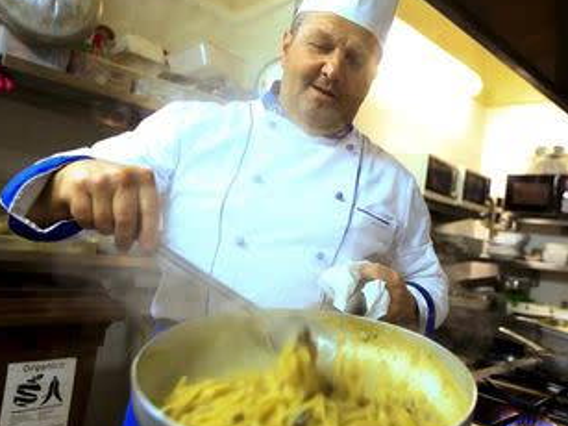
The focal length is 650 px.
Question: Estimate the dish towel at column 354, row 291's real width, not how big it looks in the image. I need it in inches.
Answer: 4.4 in

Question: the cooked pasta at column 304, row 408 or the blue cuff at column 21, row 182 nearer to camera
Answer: The cooked pasta

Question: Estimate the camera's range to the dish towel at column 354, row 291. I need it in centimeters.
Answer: 97.4 cm

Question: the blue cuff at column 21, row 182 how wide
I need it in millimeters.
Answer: 118 mm

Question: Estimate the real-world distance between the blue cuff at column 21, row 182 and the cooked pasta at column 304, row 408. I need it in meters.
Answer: 0.511 m

